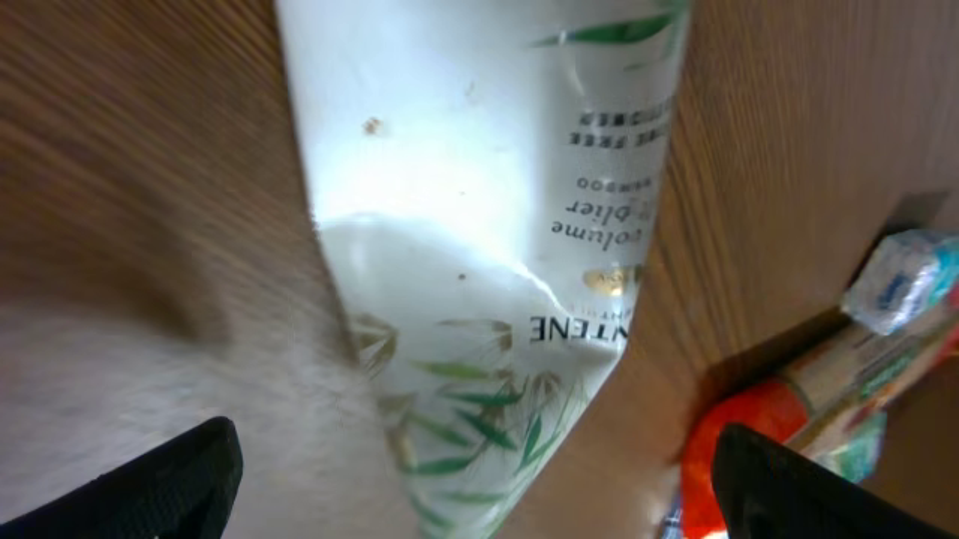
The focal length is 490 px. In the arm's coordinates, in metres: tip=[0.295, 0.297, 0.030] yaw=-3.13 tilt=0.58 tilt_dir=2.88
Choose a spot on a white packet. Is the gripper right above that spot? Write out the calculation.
White packet: pixel (517, 256)
Spot straight below the gripper: (441, 401)
Gap right in the image ≈ 0.020 m
Gap up in the image ≈ 0.029 m
Image right, in the arm's axes = (cos(yaw), sin(yaw)) = (cos(-3.13), sin(-3.13)) = (-1.000, -0.012)
Image up, in the arm's axes = (-sin(yaw), cos(yaw)) = (0.012, -1.000)
Move = gap right · image right + gap up · image up = 0.020 · (-1.000, -0.012) + 0.029 · (0.012, -1.000) = (-0.020, -0.029) m
New position = tip + move = (0.295, 0.297) + (-0.020, -0.029) = (0.275, 0.268) m
Length of the move = √((-0.020)² + (-0.029)²) = 0.035 m
Lined up (within 0.02 m)? 0.035 ≥ 0.02, so no
